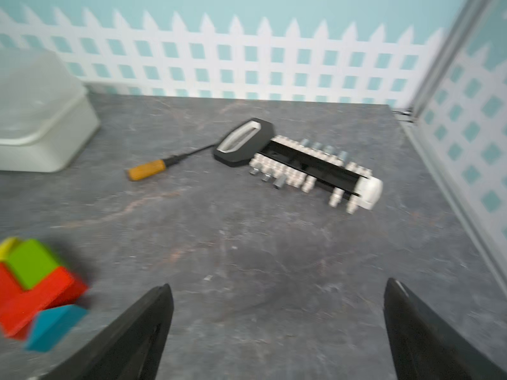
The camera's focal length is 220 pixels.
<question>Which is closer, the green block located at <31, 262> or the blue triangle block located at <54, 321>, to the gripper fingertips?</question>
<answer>the blue triangle block</answer>
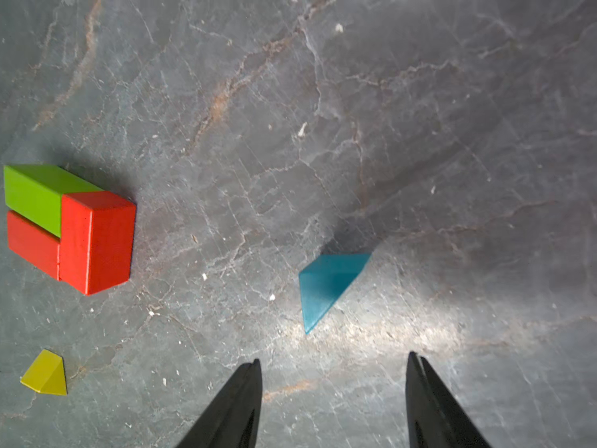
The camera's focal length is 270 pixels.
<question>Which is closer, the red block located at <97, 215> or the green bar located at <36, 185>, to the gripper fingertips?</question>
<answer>the red block</answer>
